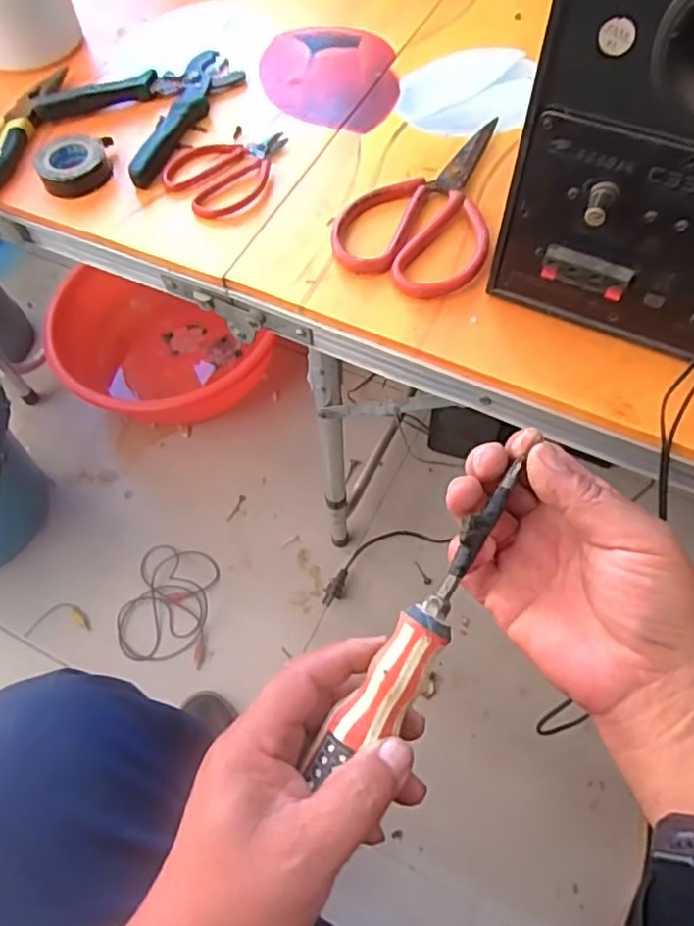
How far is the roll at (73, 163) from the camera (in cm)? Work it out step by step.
Edge pixels: (34, 164), (112, 164)
True size ≈ 6.1 cm
Size in pixels = 112 - 34 = 78 px
Focal length ≈ 630 px
Depth = focal length × true size / size in pixels = 630 × 6.1 / 78 = 49.3 cm
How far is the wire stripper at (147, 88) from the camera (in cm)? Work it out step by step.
Edge pixels: (244, 71), (136, 187)
True size ≈ 13.5 cm
Size in pixels = √((244 - 136)² + (187 - 71)²) = 158 px
Depth = focal length × true size / size in pixels = 630 × 13.5 / 158 = 53.8 cm
